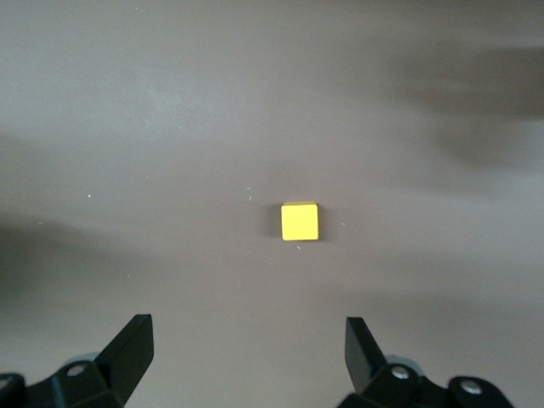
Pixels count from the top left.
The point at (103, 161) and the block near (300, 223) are 33 cm apart.
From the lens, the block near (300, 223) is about 46 cm away.
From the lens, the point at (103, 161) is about 53 cm away.
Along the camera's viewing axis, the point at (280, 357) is 54 cm out.
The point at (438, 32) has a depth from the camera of 46 cm.
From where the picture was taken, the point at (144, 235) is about 54 cm away.
